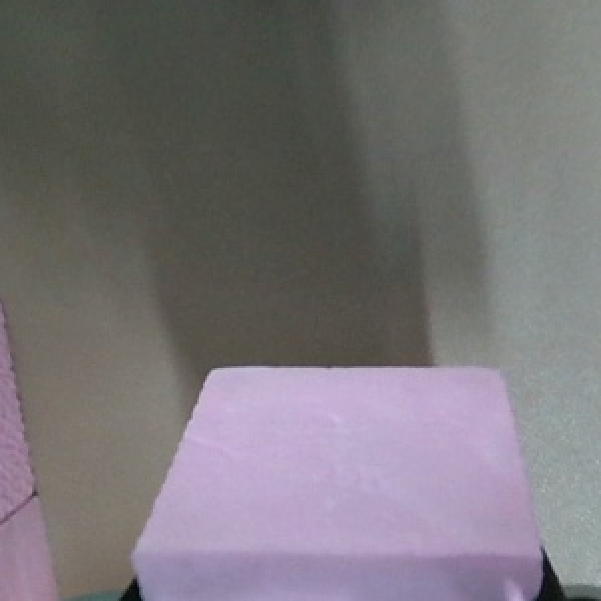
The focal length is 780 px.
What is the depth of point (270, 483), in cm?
13.2
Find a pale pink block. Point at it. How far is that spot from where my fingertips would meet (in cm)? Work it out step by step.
Where the fingertips would meet: at (355, 537), depth ≈ 16.4 cm
Pale pink block: at (336, 553), depth ≈ 11.6 cm
Forward = object depth − fingertip depth = 11.6 − 16.4 = -4.8 cm
Right of the fingertips ≈ 0.0 cm
Down from the fingertips ≈ -1.5 cm
Total distance = √(forward² + right² + down²) = √((-4.8)² + 0.0² + (-1.5)²) = 5.0 cm
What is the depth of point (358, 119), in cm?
22.8
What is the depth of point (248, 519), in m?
0.124
